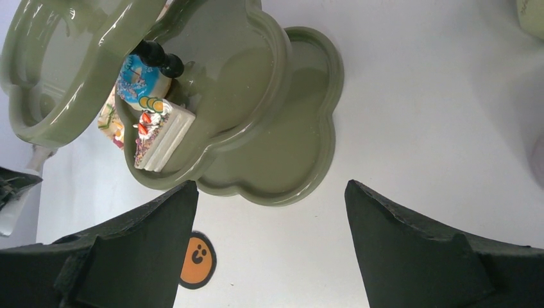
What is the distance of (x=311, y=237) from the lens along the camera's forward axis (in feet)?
1.088

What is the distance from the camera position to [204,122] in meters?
0.267

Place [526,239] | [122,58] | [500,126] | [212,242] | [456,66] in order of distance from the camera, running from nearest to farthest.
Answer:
[122,58], [526,239], [500,126], [456,66], [212,242]

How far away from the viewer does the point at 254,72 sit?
24.5 centimetres

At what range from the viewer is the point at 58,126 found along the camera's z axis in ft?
0.537

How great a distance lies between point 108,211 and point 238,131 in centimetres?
45.2

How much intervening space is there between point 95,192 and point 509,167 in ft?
2.226

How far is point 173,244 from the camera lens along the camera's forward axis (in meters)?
0.112

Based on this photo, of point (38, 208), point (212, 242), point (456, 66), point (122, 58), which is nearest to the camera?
point (122, 58)

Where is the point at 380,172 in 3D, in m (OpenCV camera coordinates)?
(0.117, 0.020, 0.306)

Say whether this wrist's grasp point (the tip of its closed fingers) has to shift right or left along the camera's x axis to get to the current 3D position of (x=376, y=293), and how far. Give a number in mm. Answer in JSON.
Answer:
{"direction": "right", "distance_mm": 41}

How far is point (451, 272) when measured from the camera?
6.1cm

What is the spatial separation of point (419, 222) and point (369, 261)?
0.109ft

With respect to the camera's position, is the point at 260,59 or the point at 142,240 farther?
the point at 260,59

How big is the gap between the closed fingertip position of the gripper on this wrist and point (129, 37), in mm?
118

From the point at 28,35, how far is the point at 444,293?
344 mm

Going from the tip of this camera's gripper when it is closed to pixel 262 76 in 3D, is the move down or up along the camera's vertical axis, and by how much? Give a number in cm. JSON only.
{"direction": "up", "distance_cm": 8.4}

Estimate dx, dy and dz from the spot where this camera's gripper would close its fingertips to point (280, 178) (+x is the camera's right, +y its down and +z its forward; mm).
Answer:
(9, 14, 209)

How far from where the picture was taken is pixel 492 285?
5.4 centimetres

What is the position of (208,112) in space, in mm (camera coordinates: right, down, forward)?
(-63, -40, 267)

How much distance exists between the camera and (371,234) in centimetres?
11.0

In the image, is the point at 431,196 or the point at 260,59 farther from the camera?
the point at 431,196

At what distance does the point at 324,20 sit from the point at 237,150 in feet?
0.714

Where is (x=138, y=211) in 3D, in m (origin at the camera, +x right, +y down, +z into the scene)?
(-0.049, 0.020, 0.098)

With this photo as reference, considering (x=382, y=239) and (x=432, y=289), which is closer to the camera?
(x=432, y=289)

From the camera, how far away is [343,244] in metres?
0.312

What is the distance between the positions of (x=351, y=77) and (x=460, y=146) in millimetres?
144
